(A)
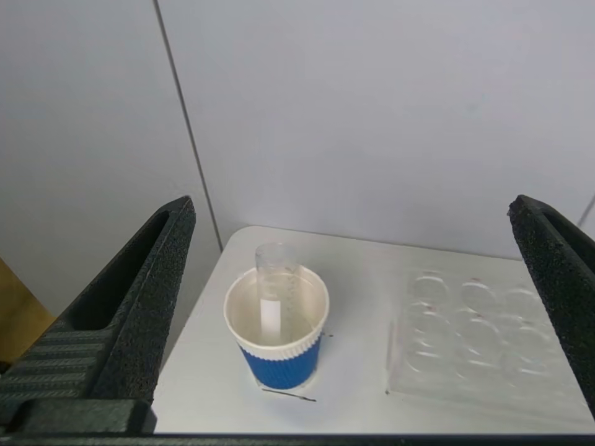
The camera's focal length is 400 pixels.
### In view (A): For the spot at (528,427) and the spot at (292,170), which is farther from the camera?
the spot at (292,170)

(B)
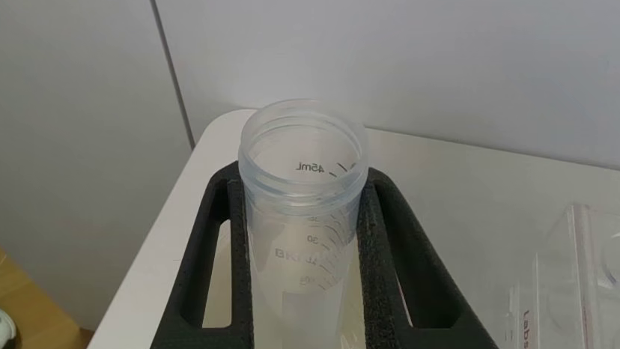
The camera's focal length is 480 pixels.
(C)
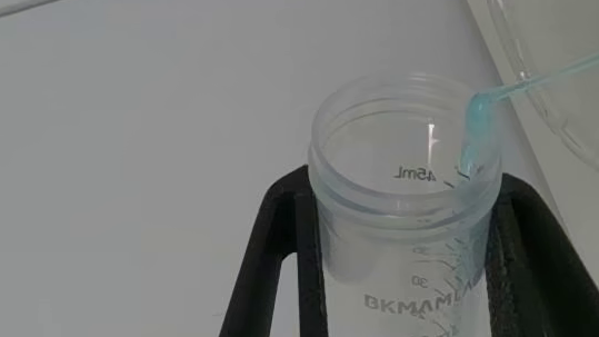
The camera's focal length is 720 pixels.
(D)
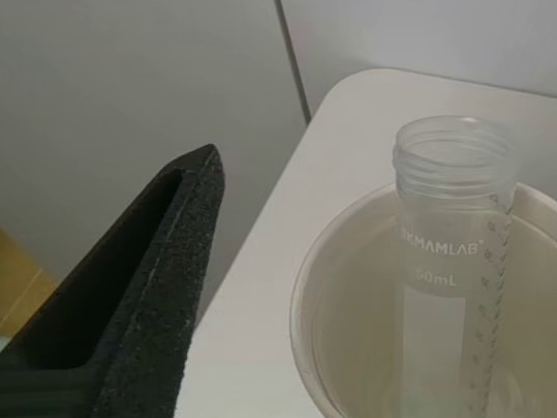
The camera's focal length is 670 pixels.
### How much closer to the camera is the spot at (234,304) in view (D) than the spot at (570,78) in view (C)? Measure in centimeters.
6.8 centimeters

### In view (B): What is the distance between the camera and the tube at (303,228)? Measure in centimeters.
about 11.7 centimeters

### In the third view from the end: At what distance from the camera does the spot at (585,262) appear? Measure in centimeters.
about 18.8 centimeters

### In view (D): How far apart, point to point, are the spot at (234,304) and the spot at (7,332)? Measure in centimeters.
about 111.0 centimeters

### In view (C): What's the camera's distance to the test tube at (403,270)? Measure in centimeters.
about 11.6 centimeters

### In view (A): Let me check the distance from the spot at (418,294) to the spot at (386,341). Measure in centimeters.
about 7.9 centimeters

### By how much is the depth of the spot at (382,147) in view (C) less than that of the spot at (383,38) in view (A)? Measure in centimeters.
18.0 centimeters

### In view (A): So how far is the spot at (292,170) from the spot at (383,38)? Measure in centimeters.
about 16.3 centimeters

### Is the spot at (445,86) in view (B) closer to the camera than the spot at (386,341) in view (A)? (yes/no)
yes

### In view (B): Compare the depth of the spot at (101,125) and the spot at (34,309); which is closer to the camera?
the spot at (101,125)

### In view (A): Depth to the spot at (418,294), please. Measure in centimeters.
about 32.4 centimeters

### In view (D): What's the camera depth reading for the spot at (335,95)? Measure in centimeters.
about 34.0 centimeters

